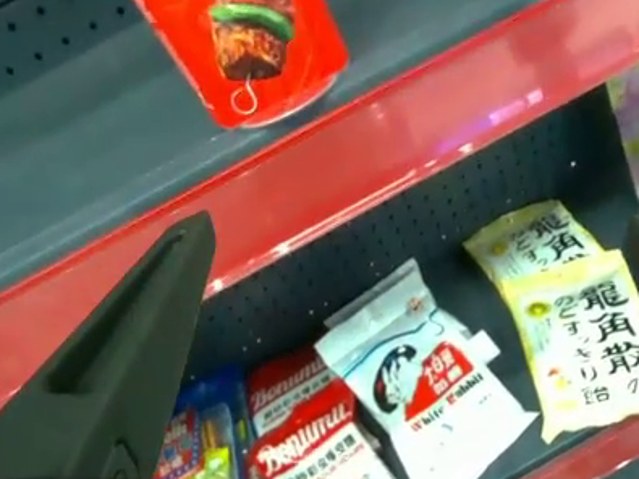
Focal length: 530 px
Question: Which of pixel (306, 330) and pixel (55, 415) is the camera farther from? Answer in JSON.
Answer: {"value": "pixel (306, 330)"}

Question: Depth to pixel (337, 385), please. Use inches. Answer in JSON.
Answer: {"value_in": 22.6}

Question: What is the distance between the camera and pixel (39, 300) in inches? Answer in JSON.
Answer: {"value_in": 8.4}

